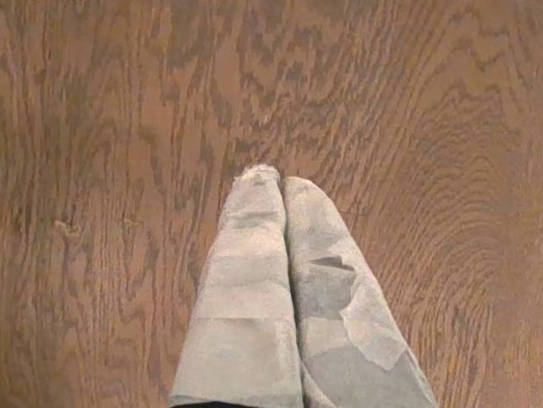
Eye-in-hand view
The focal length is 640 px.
Find the real distance, not the image one, between pixel [99, 289] and pixel [470, 39]. Reply in plain English.
=> My estimate is 42.2 centimetres.
Please tell me the depth of pixel [443, 137] as seen from the camera. Reply in plain English.
=> It's about 62.6 centimetres away.
In this photo, does pixel [99, 289] lie less than 39 centimetres from the point the shot was taken from?
=> no
What's the z-distance of pixel [388, 48] from the camera? Reply in plain English.
=> Roughly 61.7 centimetres.
For this image, determine the depth of pixel [45, 401]. Reply in plain English.
=> Roughly 57.2 centimetres.
What's the length of the vector from pixel [45, 401] to pixel [388, 48]? Reply in plain English.
=> Roughly 46.2 centimetres.
Give the 3D distance separating pixel [443, 137] and pixel [417, 323]. Reply in plain English.
=> Best guess: 17.9 centimetres.
